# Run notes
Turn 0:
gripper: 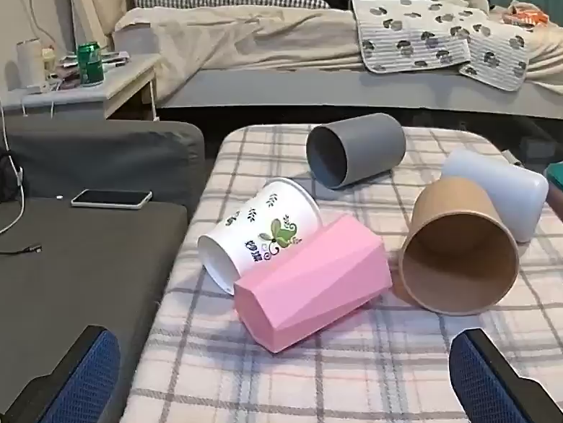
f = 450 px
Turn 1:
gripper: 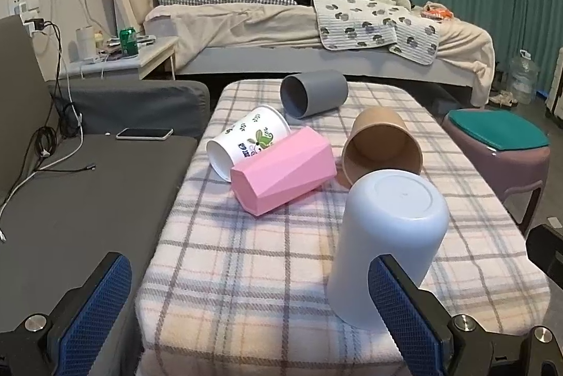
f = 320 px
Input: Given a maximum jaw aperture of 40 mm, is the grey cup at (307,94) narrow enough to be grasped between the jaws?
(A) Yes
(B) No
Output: B
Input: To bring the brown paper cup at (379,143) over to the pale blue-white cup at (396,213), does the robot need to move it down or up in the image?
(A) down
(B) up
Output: A
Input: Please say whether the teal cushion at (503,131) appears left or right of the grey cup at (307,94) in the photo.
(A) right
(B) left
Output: A
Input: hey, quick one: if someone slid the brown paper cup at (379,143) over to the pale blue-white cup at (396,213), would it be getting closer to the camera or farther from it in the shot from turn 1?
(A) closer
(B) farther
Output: A
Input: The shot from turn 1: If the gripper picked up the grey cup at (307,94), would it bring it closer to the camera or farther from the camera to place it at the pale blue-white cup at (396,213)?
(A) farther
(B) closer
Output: B
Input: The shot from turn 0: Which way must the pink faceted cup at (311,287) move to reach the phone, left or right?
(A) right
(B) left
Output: B
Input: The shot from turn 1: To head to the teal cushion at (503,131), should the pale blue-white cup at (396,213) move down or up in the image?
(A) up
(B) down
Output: A
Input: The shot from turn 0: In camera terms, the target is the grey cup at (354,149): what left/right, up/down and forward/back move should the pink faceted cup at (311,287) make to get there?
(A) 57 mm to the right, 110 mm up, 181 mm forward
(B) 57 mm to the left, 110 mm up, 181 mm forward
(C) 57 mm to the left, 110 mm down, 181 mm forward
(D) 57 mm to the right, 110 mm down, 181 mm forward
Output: A
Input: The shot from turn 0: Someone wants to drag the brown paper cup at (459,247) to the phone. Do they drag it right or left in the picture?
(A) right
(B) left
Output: B
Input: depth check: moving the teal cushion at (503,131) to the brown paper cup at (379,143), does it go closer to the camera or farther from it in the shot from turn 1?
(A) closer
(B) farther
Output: A
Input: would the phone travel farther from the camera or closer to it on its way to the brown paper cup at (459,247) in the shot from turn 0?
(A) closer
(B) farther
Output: A
